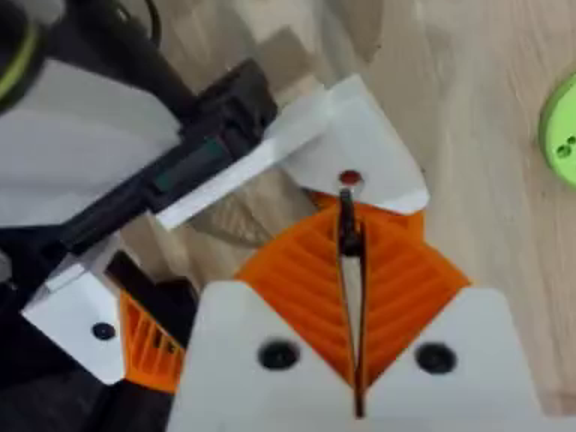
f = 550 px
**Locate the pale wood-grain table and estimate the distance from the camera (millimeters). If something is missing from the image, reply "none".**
(531, 297), 433 mm

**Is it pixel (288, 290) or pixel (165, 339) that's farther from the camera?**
Pixel (165, 339)

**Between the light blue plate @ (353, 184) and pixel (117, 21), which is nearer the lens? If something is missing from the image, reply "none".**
none

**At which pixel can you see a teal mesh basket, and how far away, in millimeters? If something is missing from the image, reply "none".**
none

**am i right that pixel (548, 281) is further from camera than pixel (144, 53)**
Yes

